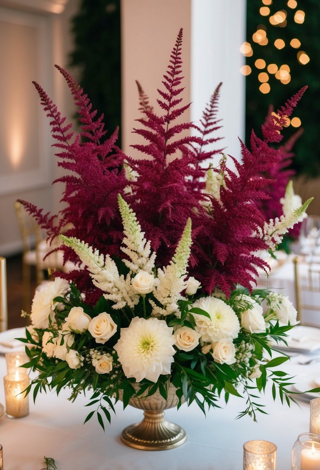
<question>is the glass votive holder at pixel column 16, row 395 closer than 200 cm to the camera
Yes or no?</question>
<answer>yes</answer>
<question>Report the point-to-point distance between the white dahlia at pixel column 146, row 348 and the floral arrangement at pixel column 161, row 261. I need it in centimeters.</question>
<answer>19 cm</answer>
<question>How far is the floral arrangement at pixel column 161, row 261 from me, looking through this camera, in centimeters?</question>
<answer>154 cm</answer>
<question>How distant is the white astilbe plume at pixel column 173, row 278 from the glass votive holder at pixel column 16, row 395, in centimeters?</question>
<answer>42 cm</answer>
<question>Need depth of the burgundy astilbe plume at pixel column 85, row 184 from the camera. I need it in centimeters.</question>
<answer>155 cm</answer>
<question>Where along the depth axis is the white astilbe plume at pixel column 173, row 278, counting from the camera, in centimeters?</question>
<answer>140 cm</answer>
